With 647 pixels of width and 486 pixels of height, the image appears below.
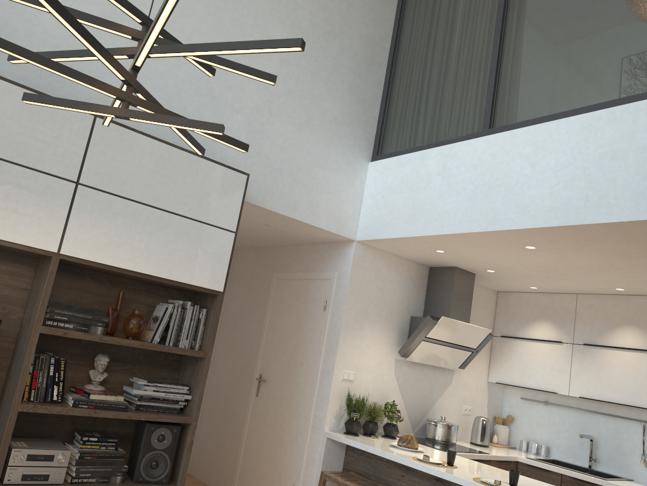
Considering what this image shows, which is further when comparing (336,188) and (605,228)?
(336,188)

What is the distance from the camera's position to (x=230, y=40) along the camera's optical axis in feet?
13.3

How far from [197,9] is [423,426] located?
396 cm

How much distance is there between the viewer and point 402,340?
5013 mm

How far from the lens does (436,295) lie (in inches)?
202

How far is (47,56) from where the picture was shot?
71.2 inches

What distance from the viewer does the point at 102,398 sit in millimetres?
3096

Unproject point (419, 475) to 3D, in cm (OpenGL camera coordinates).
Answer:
(67, -161, -388)

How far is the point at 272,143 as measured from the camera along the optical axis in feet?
13.9

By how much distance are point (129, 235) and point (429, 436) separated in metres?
3.23

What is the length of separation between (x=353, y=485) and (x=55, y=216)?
258 centimetres

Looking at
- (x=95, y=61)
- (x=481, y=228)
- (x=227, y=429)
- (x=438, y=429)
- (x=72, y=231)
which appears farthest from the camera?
(x=227, y=429)

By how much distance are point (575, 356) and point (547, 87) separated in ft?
8.72

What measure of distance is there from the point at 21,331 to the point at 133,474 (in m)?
1.02

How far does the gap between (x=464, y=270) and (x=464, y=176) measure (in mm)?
1376

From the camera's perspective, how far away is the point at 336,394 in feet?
14.8

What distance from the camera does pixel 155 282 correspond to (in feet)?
11.3

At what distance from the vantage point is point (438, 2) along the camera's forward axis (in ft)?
15.6

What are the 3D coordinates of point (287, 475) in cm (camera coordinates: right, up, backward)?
(-29, -191, -461)

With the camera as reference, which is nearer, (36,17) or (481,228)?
(36,17)

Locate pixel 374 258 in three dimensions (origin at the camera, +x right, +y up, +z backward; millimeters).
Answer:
(446, -134, -4849)

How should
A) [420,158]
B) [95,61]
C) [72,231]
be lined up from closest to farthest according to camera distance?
[72,231], [95,61], [420,158]

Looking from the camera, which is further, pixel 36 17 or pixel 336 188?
pixel 336 188
